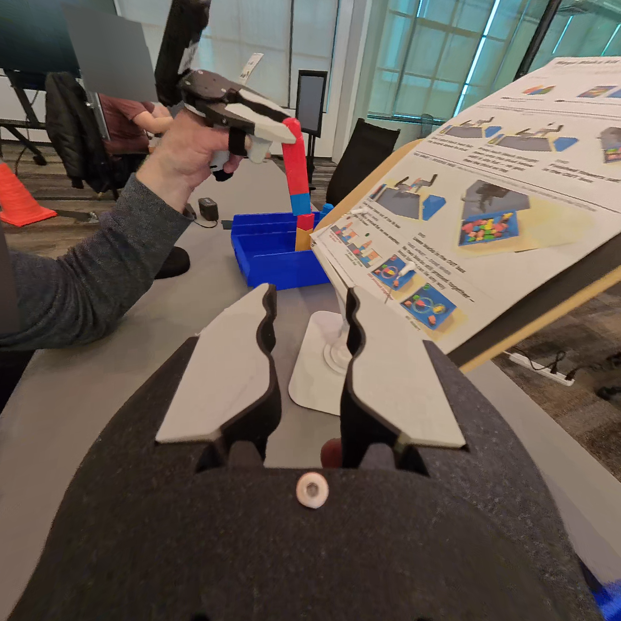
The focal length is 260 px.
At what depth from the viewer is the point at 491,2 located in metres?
4.26

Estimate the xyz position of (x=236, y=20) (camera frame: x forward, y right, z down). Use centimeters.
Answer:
(369.6, -104.4, -411.8)

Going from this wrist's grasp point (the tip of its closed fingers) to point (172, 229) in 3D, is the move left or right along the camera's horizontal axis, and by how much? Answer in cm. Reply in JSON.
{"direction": "left", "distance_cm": 21.9}

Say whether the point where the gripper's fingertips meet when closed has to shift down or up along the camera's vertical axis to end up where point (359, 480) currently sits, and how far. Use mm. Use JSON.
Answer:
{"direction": "down", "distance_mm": 44}

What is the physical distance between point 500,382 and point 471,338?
1.086ft

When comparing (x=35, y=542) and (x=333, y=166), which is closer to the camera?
(x=35, y=542)

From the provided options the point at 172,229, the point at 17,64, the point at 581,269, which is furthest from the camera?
the point at 17,64

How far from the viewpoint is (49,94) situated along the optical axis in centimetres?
159.1

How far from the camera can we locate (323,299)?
59.5 cm

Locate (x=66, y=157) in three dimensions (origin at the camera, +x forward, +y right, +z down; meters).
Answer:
(1.708, -1.600, -1.002)

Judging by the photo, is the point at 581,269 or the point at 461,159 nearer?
the point at 581,269

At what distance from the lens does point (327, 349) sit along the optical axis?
1.535 ft

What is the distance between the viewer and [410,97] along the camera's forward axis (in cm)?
485.7

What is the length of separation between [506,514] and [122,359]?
49.9cm

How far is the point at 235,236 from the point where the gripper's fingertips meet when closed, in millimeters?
591

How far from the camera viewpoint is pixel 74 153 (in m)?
1.70

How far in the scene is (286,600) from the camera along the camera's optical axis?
0.123 feet

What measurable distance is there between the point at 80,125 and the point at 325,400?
2.44 meters

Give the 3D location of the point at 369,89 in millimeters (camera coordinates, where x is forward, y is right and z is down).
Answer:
(4489, 1017, -3815)

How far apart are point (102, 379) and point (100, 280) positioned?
0.15 metres

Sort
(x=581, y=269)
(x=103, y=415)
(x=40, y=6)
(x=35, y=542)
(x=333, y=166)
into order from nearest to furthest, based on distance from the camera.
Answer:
(x=581, y=269), (x=35, y=542), (x=103, y=415), (x=40, y=6), (x=333, y=166)

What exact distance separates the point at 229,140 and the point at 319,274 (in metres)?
0.33

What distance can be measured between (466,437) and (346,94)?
583.4cm

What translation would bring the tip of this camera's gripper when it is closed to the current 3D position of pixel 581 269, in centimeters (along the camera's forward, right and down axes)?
(5.5, 20.4, -2.0)

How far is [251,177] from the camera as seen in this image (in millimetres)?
1417

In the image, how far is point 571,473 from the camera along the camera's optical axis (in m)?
0.35

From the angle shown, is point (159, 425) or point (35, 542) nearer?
point (159, 425)
